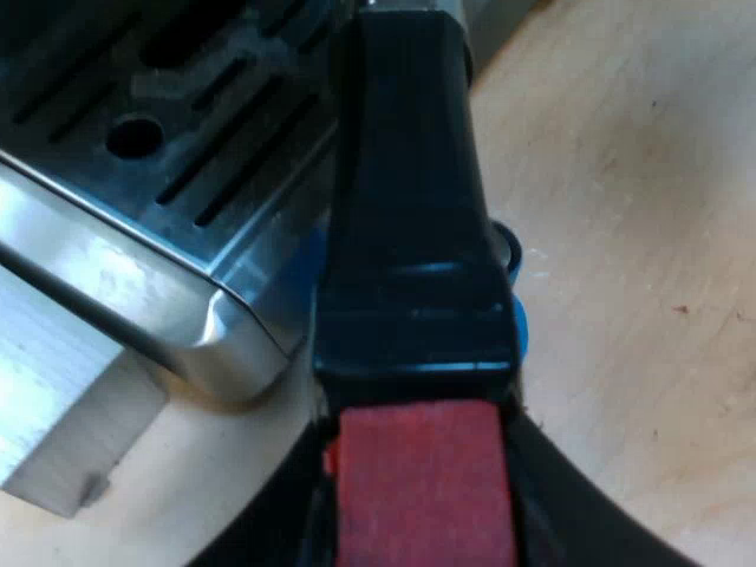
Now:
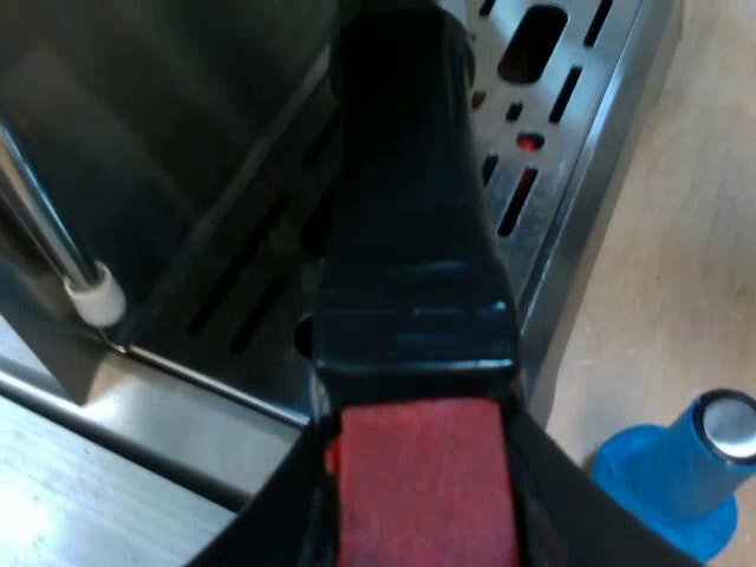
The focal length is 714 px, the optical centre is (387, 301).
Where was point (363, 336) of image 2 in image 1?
moved
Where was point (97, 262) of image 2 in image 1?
out of view
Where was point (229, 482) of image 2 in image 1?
[18, 253]
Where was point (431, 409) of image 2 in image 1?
moved
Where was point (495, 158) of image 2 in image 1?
out of view
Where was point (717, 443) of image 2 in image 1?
hidden
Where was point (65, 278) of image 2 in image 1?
out of view
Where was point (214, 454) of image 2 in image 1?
[10, 228]
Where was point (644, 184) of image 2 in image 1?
[544, 55]
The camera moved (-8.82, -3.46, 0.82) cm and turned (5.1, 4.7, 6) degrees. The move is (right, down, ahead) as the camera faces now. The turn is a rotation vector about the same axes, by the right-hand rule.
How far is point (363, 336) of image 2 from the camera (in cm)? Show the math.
In image 1: it moved, so can't triangulate
Estimated depth: about 9.1 cm
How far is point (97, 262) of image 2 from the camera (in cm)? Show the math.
In image 1: out of view, so can't triangulate
Estimated depth: about 20.1 cm
